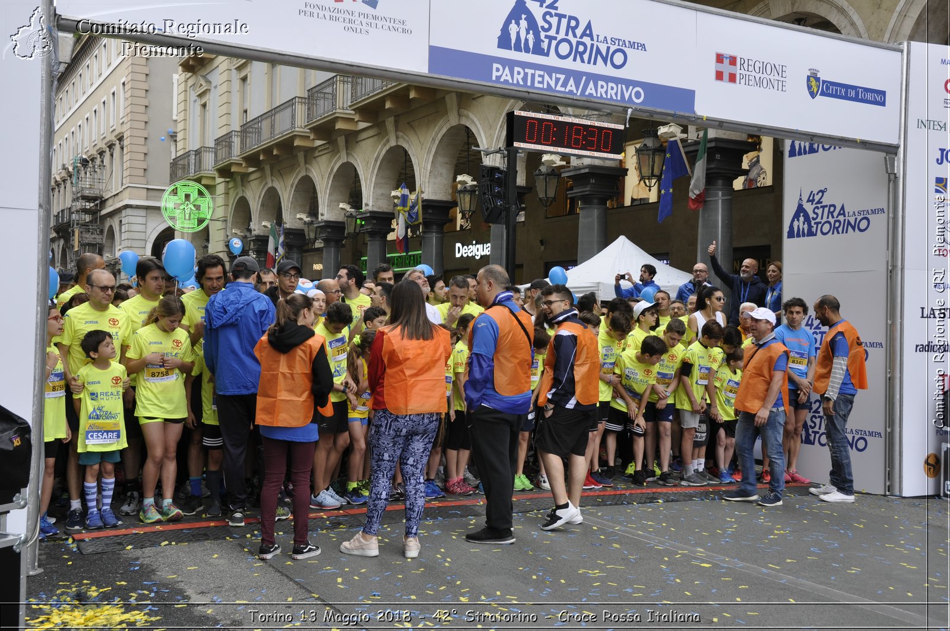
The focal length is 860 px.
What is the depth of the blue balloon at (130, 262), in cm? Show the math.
Opposite edges: (128, 250), (128, 276)
Actual size ≈ 36.0 cm
Size in pixels = 276 - 250 = 26 px
Depth = focal length × actual size / size in pixels = 860 × 36.0 / 26 = 1190.8 cm
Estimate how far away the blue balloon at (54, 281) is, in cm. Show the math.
Opposite edges: (52, 267), (52, 299)
Actual size ≈ 26.3 cm
Size in pixels = 299 - 267 = 32 px
Depth = focal length × actual size / size in pixels = 860 × 26.3 / 32 = 706.8 cm
